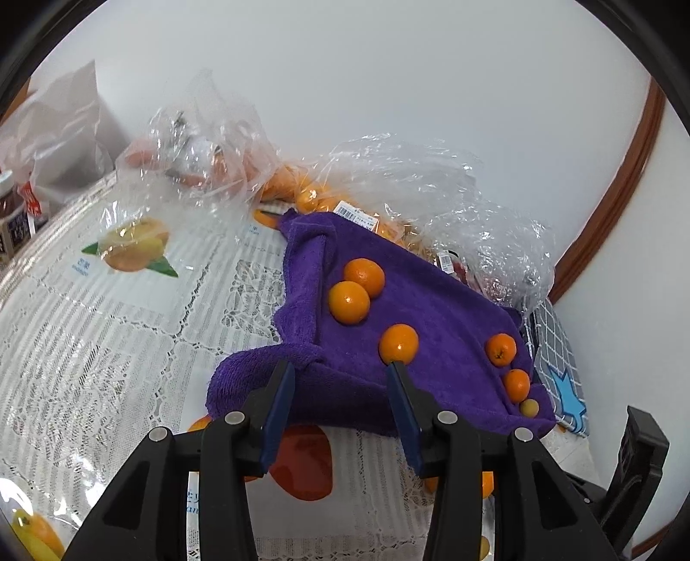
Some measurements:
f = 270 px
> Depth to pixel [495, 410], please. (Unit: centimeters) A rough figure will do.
It's 23 centimeters away.
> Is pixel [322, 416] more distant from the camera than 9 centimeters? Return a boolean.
True
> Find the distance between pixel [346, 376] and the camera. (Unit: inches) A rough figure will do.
Pixel [346, 376] sits about 5 inches away.
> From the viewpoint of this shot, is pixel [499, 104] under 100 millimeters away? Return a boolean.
False
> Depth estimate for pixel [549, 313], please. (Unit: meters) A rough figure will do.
Its depth is about 0.44 meters.
